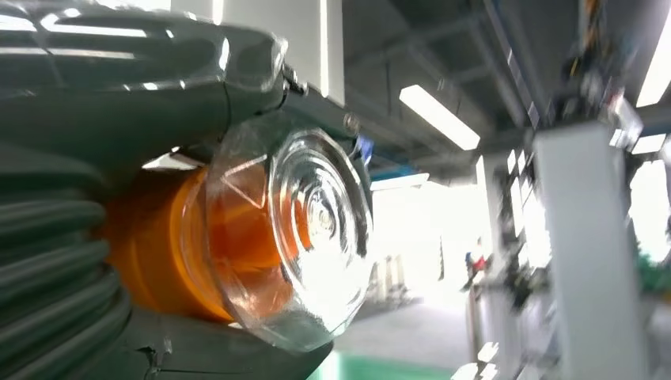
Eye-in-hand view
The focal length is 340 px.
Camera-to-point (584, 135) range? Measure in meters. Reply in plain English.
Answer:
Maybe 1.095 m.
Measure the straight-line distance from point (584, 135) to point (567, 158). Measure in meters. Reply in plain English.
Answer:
About 0.085 m.
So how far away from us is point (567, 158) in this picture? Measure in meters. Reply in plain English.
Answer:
1.121 m, roughly.
